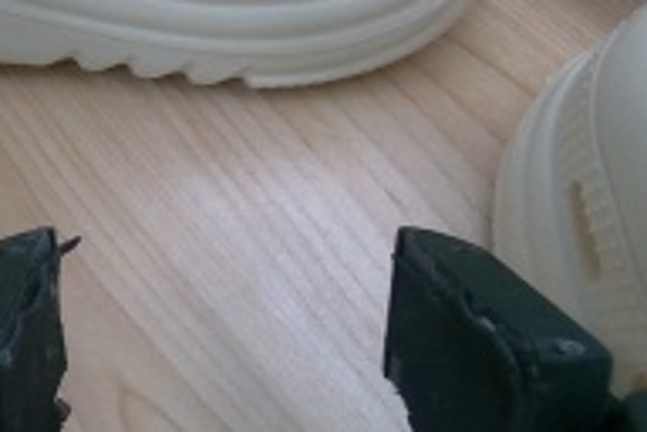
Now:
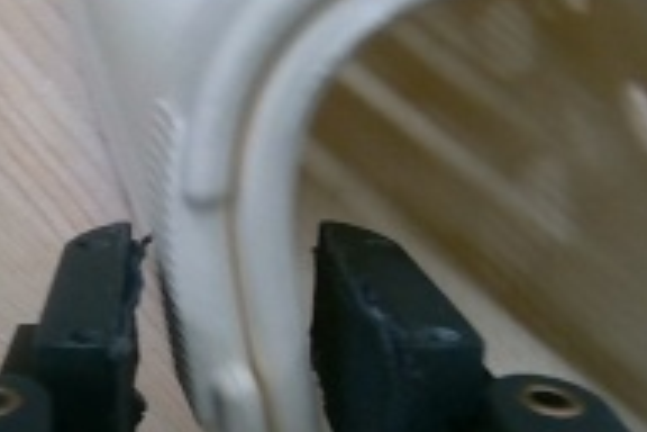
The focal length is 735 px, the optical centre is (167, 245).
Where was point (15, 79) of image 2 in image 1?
hidden
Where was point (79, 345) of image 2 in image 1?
on the gripper
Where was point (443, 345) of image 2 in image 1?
on the gripper
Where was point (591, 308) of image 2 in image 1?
out of view
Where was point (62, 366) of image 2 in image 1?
on the gripper
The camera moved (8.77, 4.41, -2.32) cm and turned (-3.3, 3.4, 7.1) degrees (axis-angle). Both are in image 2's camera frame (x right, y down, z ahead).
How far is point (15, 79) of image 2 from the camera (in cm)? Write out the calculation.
Match in image 1: hidden, so can't triangulate
Estimated depth ≈ 19.4 cm
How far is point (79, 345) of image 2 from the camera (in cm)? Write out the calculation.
Match in image 1: it moves with the camera, so can't triangulate
Estimated depth ≈ 7.5 cm
